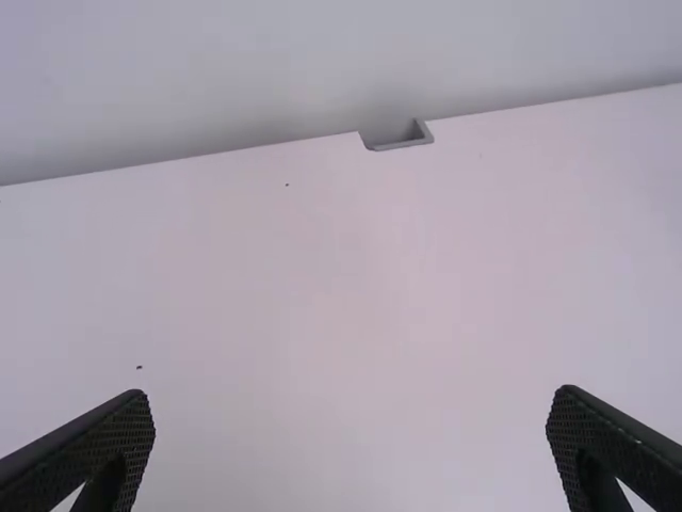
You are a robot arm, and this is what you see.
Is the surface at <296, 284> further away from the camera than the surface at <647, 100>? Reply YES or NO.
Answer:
NO
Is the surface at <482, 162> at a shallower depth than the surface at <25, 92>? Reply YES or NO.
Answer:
NO
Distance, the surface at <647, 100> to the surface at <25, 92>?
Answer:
roughly 0.58 metres
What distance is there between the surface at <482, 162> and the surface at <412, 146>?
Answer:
roughly 0.06 metres
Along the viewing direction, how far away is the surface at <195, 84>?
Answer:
roughly 0.33 metres
